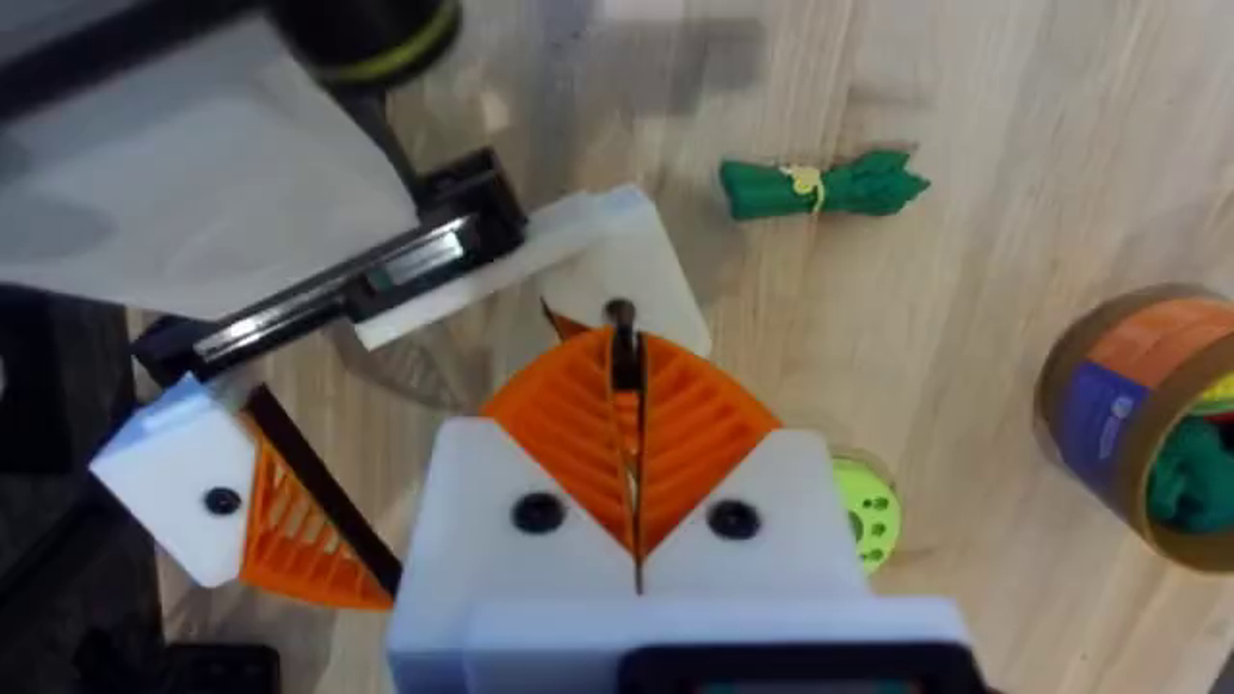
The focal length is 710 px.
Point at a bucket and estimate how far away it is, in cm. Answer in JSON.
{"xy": [1140, 417], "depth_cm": 35.1}
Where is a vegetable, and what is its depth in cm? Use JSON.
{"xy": [820, 187], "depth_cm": 35.5}
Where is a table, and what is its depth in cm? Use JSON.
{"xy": [926, 78], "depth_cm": 36.1}
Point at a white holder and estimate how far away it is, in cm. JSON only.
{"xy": [577, 251], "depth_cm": 19.0}
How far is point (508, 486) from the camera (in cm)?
13.5
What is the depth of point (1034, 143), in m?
0.38
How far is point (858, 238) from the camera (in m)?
0.39
